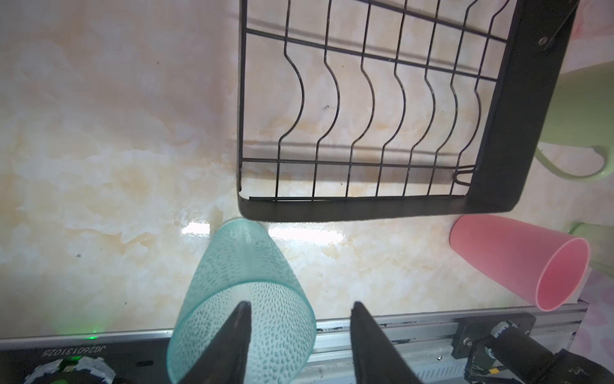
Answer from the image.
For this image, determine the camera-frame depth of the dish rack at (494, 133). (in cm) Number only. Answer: 24.4
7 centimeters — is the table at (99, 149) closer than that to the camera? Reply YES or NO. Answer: NO
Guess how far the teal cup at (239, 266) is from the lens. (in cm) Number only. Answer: 12.1
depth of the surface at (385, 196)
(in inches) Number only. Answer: 10.1
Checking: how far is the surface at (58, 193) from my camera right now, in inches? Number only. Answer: 6.7
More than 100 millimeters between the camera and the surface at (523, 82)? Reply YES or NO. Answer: YES
